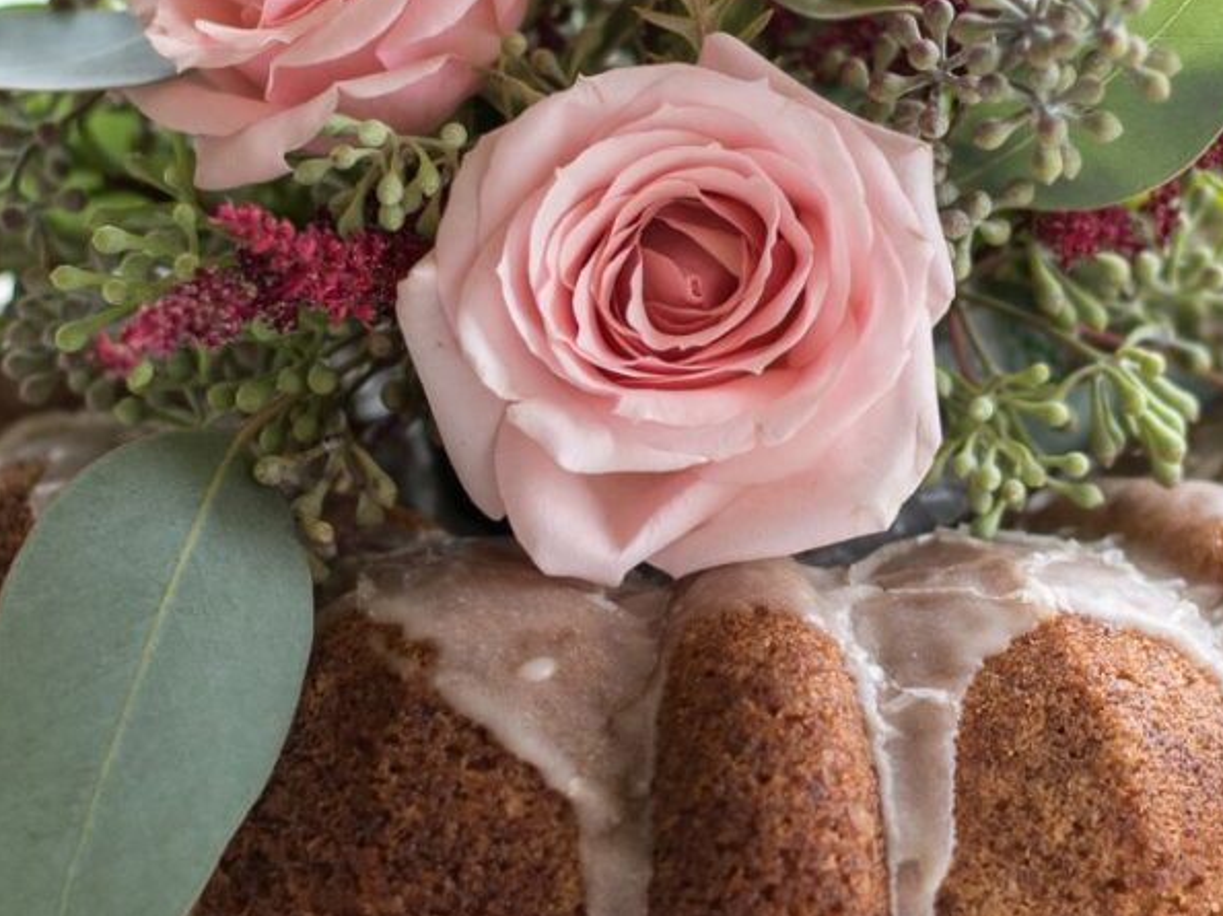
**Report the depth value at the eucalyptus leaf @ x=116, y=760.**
~49.0 cm

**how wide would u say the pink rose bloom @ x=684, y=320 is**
~6.4 cm

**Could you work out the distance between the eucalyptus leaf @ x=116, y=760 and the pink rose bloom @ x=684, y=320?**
~9.0 cm

